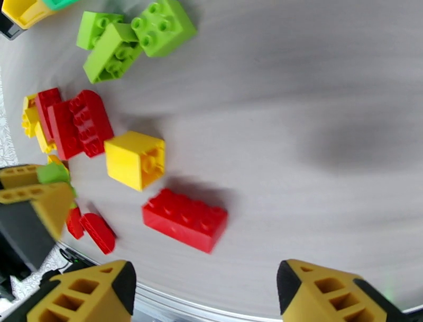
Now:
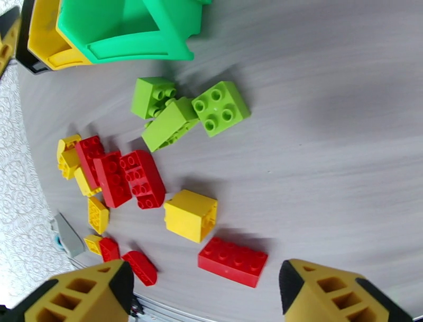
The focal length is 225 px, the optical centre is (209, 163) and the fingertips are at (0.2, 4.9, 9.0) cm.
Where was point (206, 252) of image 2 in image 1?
[151, 205]
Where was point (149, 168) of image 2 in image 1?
[96, 109]
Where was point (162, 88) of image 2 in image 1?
[107, 17]
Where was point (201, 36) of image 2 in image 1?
out of view
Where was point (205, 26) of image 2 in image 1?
out of view
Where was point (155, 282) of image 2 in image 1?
[112, 249]
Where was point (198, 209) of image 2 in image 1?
[136, 146]
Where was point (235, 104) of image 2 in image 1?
[175, 16]
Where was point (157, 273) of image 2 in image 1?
[115, 239]
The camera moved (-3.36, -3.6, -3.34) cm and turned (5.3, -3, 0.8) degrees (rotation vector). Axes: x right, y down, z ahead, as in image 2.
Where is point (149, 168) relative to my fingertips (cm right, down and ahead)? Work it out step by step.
Match in image 1: (96, 109)
Lens distortion: too large to triangulate
Depth by eye ≈ 22.5 cm
Right of the camera ≈ -6.2 cm
Down from the camera ≈ 0.5 cm
Offset = (right, down, depth) - fingertips = (-6.2, 0.5, 22.5) - (0.2, 4.9, 9.0) = (-6.4, -4.4, 13.5) cm
Between the fingers? no
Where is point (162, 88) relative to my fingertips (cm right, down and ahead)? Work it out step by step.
Match in image 1: (107, 17)
Lens distortion: too large to triangulate
Depth by eye ≈ 17.7 cm
Right of the camera ≈ -3.9 cm
Down from the camera ≈ -6.2 cm
Offset = (right, down, depth) - fingertips = (-3.9, -6.2, 17.7) - (0.2, 4.9, 9.0) = (-4.1, -11.1, 8.7) cm
Between the fingers? no
